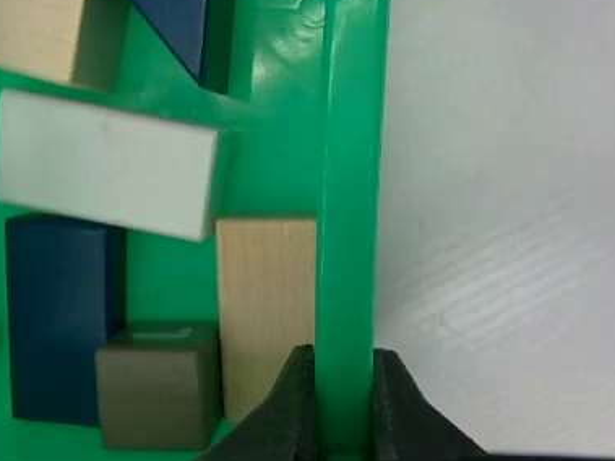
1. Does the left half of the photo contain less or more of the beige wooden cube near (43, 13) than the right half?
more
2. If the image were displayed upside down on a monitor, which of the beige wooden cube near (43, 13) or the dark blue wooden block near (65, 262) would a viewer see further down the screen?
the beige wooden cube
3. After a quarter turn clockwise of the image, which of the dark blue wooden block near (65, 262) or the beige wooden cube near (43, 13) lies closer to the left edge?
the dark blue wooden block
